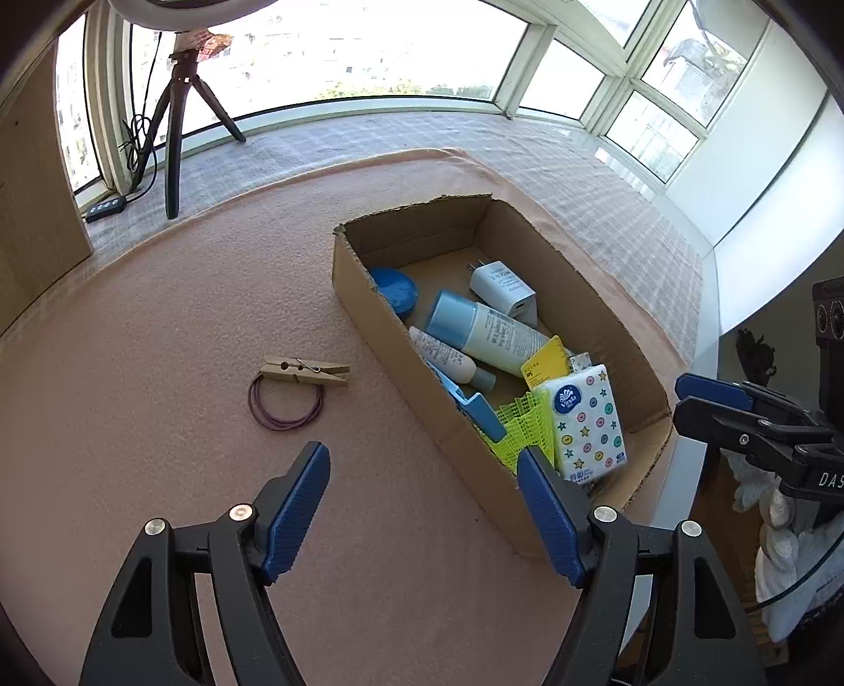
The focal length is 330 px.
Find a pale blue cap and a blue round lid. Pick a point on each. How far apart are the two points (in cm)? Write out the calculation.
Pale blue cap: pixel (449, 322), depth ≈ 22.8 cm
Blue round lid: pixel (396, 286), depth ≈ 24.4 cm
Difference across the image ≈ 4.9 cm
Depth difference = 24.4 − 22.8 = 1.6 cm
Total distance = √(difference across the image² + depth difference²) = √(4.9² + 1.6²) = 5.2 cm
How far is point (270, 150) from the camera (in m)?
0.34
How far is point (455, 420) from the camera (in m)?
0.17
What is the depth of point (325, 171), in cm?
33.5
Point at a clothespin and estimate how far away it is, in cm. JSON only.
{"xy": [297, 370], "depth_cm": 20.1}
